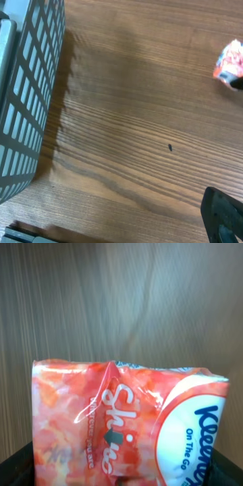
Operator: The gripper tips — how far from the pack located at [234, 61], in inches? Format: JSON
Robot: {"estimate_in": 15}
